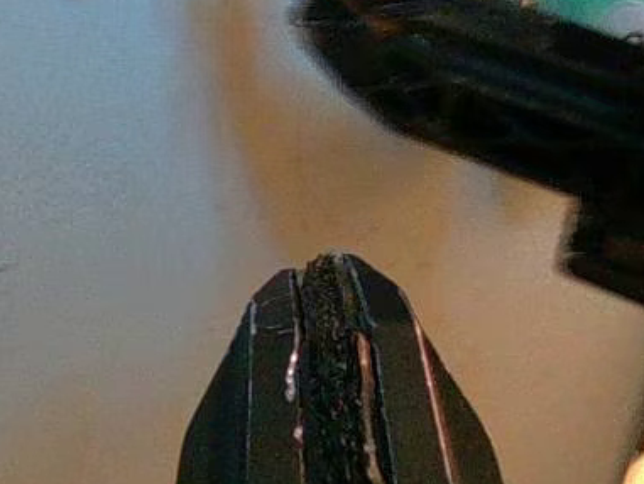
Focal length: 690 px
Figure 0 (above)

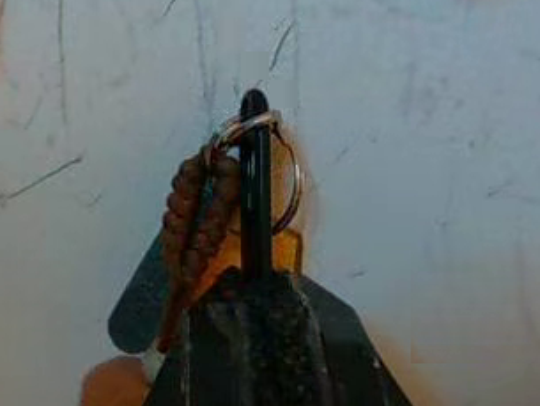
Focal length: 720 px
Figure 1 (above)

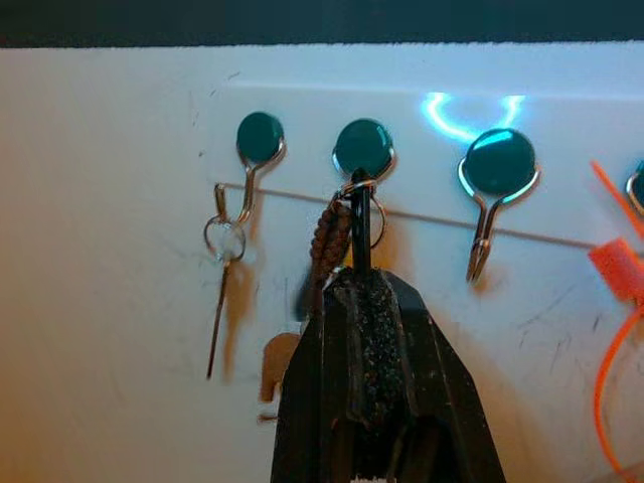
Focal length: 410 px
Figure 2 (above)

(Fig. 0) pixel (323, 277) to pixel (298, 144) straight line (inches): 4.7
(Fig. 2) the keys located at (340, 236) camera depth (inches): 4.1
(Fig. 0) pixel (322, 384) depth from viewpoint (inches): 3.1
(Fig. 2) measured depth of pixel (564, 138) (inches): 4.3
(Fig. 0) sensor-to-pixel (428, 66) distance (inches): 5.4
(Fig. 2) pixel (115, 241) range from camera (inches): 7.3
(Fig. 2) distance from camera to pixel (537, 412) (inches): 4.4
